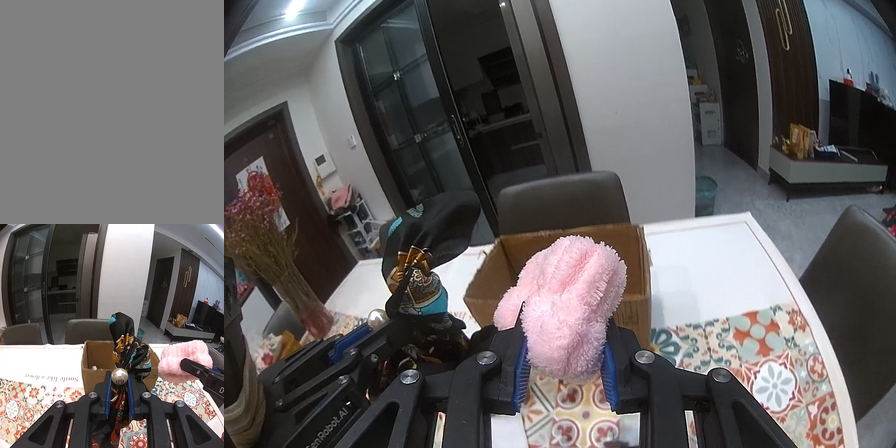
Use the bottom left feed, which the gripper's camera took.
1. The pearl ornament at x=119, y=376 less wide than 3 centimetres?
Yes.
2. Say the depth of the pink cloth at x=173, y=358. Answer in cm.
Estimated at 15.1 centimetres.
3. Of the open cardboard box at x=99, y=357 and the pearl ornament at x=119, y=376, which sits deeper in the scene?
That would be the open cardboard box.
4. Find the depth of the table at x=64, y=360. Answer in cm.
49.0 centimetres from the camera.
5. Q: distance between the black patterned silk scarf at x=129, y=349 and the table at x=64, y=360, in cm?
Somewhere around 46.9 centimetres.
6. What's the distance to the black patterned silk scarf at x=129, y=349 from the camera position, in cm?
It's about 12.2 centimetres away.
